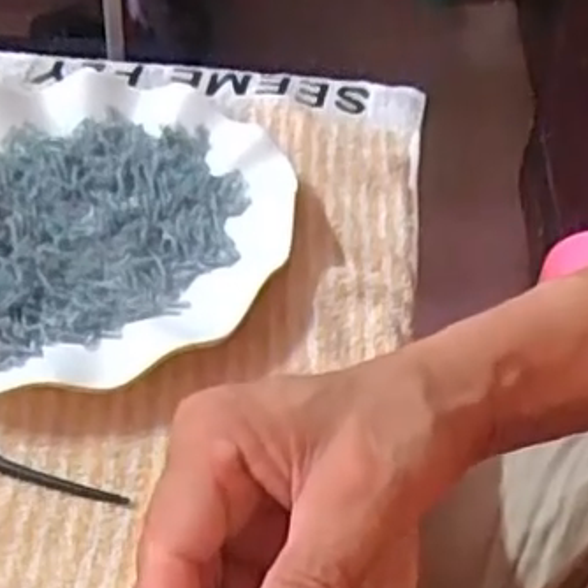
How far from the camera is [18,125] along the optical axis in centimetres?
48.6

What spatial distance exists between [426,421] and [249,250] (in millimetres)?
165

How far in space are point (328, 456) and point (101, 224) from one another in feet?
0.674

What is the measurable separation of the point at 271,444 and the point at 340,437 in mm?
20

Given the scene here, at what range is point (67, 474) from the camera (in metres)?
0.379

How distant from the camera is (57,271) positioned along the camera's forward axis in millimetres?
430

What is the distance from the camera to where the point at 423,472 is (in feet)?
0.925

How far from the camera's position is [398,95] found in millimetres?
534

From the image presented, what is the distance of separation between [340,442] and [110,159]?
23.8 centimetres

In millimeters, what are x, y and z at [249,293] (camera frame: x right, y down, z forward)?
(-18, 0, 418)

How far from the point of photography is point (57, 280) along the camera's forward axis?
0.427 metres

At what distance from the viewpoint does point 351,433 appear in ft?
0.926

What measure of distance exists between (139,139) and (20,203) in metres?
0.064

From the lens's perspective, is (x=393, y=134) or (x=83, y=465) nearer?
(x=83, y=465)

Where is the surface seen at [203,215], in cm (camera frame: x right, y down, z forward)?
(-3.9, -3.4, 45.0)

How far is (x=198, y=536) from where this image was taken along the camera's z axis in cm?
27.8

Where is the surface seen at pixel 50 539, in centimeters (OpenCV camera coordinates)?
(-8.6, 8.7, 35.7)

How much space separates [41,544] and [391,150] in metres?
0.256

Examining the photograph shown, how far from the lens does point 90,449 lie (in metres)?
0.382

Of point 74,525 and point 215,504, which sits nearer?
point 215,504

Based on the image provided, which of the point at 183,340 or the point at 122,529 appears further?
the point at 183,340

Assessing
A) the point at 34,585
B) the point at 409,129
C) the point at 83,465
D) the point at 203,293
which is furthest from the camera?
the point at 409,129

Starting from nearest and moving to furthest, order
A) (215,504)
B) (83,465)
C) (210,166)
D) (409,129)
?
(215,504)
(83,465)
(210,166)
(409,129)
